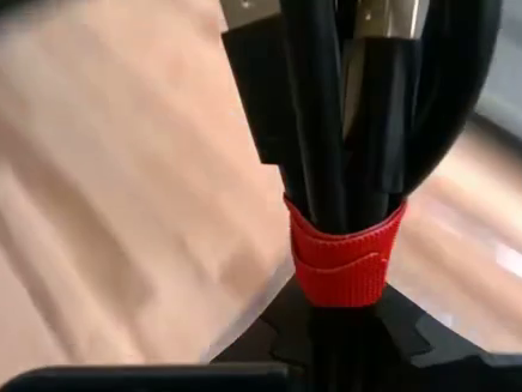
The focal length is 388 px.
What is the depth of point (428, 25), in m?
0.06
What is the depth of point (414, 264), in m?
0.33
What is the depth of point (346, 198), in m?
0.07
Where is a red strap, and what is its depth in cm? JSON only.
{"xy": [340, 259], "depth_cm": 7.2}
